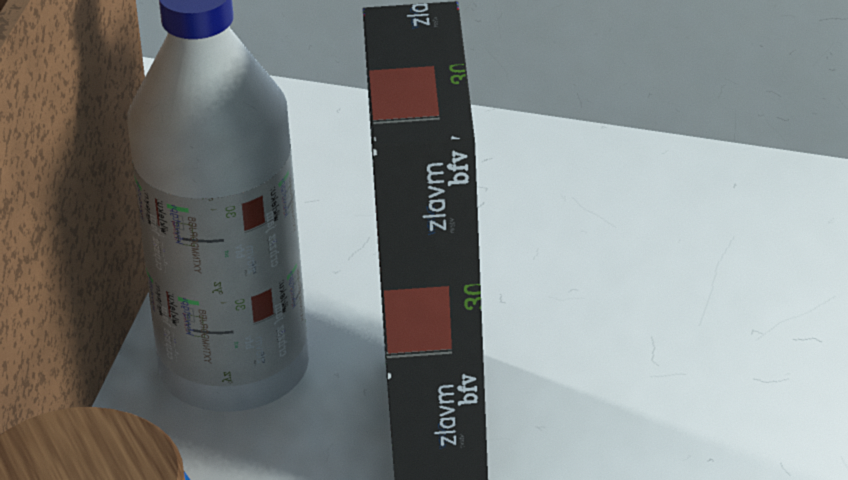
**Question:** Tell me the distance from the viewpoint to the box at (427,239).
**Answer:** About 4.0ft.

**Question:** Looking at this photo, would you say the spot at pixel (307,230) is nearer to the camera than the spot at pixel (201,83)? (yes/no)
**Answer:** No.

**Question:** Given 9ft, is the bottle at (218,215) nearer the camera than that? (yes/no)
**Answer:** Yes.

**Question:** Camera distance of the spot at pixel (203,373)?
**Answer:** About 4.4ft.

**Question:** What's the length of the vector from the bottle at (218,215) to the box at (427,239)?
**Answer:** About 0.4ft.

